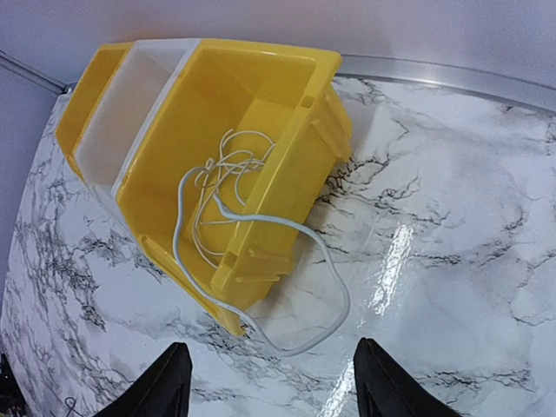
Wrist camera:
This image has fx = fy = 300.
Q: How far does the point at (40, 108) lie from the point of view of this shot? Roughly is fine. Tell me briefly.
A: Roughly 62 cm from the viewpoint.
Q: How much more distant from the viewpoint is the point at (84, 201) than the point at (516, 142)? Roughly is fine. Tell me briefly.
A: The point at (84, 201) is 23 cm farther back.
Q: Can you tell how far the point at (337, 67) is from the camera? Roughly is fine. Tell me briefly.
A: Maybe 15 cm.
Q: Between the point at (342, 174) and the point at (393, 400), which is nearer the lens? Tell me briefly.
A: I'd say the point at (393, 400).
